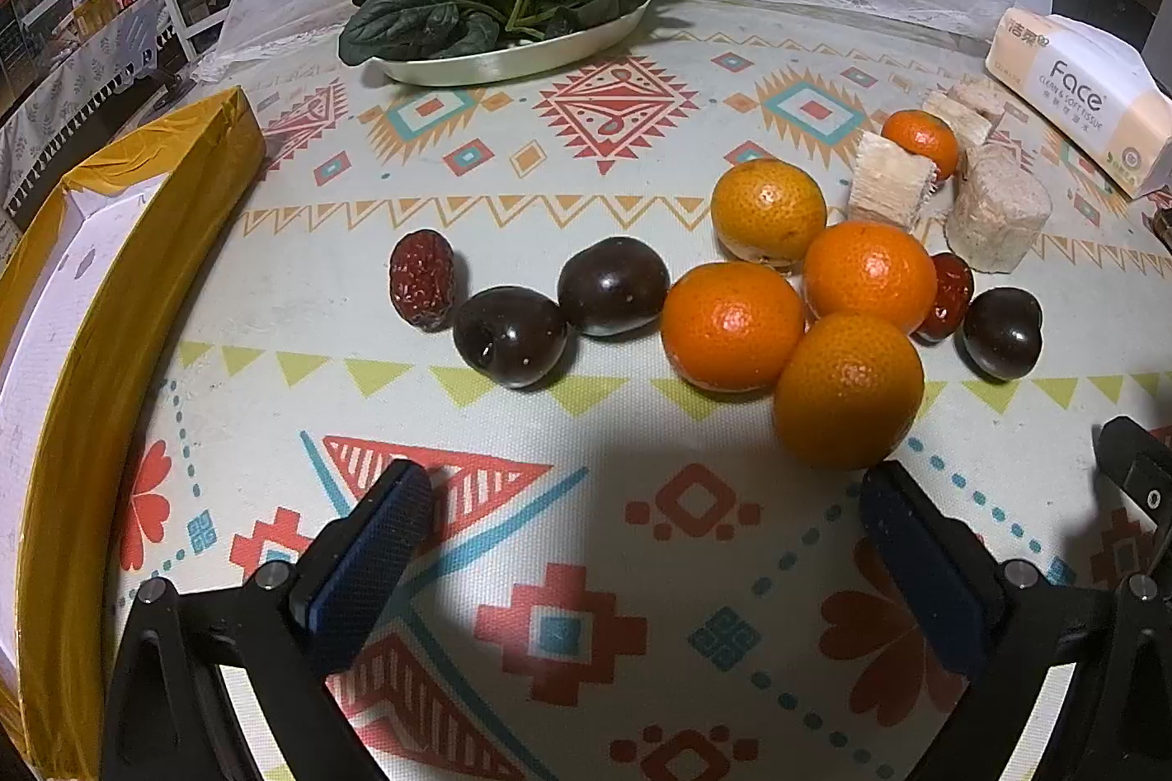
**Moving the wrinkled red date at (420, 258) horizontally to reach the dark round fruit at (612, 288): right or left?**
right

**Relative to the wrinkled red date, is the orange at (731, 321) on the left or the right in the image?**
right

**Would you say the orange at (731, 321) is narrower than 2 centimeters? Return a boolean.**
False

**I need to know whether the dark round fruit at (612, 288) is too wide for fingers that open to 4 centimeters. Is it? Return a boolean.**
False

